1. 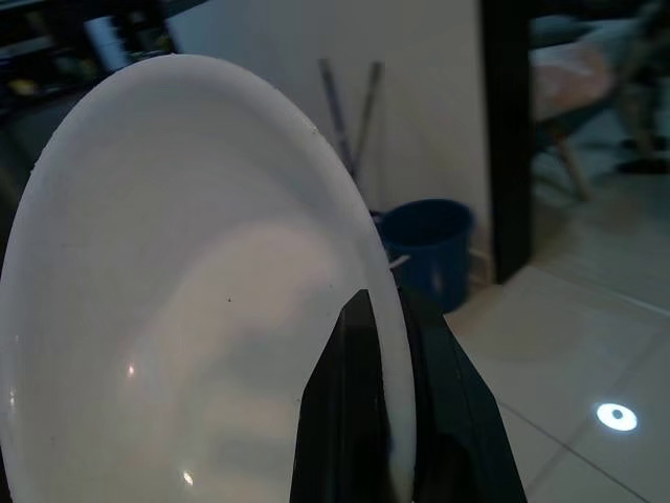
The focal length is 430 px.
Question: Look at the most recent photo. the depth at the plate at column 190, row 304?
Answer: 13.8 cm

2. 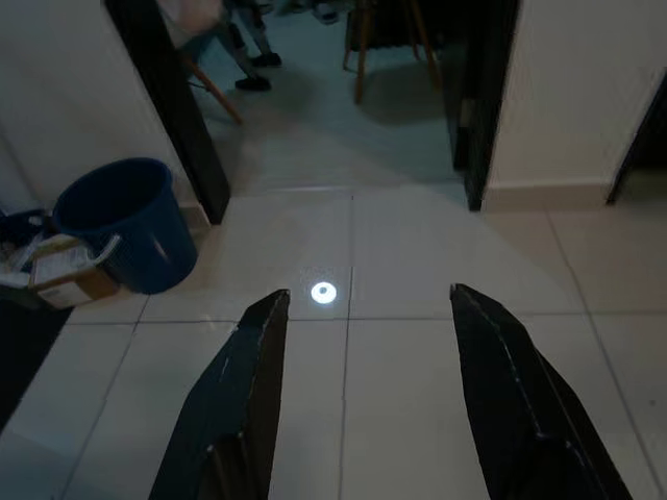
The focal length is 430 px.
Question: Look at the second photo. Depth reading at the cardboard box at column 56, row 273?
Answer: 102.0 cm

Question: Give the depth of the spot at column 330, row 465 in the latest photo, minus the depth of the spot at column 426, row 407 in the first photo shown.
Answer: 70.8 cm

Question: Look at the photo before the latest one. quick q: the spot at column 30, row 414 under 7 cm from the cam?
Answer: nope

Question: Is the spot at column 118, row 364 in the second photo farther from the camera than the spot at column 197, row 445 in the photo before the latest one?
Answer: yep

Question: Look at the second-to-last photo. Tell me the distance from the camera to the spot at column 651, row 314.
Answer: 98.3 cm

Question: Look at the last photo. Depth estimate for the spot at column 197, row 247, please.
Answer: 116.1 cm

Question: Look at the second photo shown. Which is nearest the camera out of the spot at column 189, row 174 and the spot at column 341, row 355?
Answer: the spot at column 341, row 355

